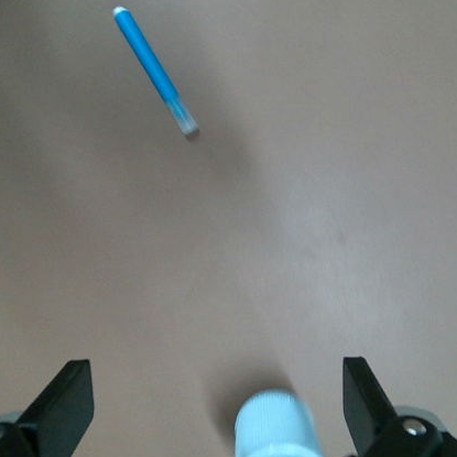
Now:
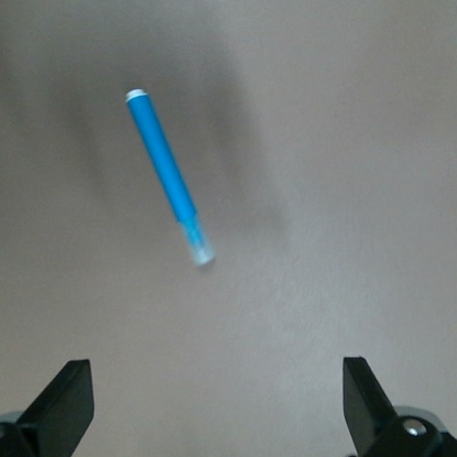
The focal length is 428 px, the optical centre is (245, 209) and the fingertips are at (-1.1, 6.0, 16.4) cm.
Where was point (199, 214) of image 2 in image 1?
[180, 96]
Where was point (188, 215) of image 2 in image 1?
[172, 95]
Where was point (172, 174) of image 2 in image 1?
[155, 66]
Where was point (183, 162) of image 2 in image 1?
[162, 58]
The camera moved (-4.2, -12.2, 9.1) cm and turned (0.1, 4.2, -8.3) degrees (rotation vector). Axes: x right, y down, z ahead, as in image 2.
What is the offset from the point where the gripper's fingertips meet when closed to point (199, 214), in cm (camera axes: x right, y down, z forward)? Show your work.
Match in image 1: (180, 96)
Lens distortion: small
With the camera's turn undone = (180, 96) rotated by (-0.1, -4.2, 8.3) degrees = (165, 85)
Disparity in y = 85 - 214 = -129 px
Pixels from centre = 85 - 209 = -124 px
Depth = (focal length · move down - pixels from centre · move ahead) / disparity = (428 · (-12.2) - (-124) · 9.1) / (-129) = (-5221.6 - (-1128.4)) / (-129) = -4093.2 / (-129) = 31.7 cm
Right of the camera = (x - centre x) · depth / focal length = (199 - 245) · 31.7 / 428 = -3.4 cm
Down from the camera = (y - centre y) · depth / focal length = (214 - 209) · 31.7 / 428 = 0.4 cm
From the fingertips = (right, down, depth) - fingertips = (-3.4, 0.4, 31.7) - (-1.1, 6.0, 16.4) = (-2.3, -5.6, 15.3) cm
Is that point where the fingertips would close? no
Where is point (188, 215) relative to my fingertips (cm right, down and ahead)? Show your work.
Match in image 1: (172, 95)
Lens distortion: small
With the camera's turn undone = (172, 95) rotated by (-0.1, -4.2, 8.3) degrees = (157, 82)
Disparity in y = 82 - 215 = -133 px
Pixels from centre = 82 - 209 = -127 px
Depth = (focal length · move down - pixels from centre · move ahead) / disparity = (428 · (-12.2) - (-127) · 9.1) / (-133) = (-5221.6 - (-1155.7)) / (-133) = -4065.9 / (-133) = 30.6 cm
Right of the camera = (x - centre x) · depth / focal length = (188 - 245) · 30.6 / 428 = -4.1 cm
Down from the camera = (y - centre y) · depth / focal length = (215 - 209) · 30.6 / 428 = 0.4 cm
From the fingertips = (right, down, depth) - fingertips = (-4.1, 0.4, 30.6) - (-1.1, 6.0, 16.4) = (-3.0, -5.6, 14.2) cm
Is that point where the fingertips would close? no
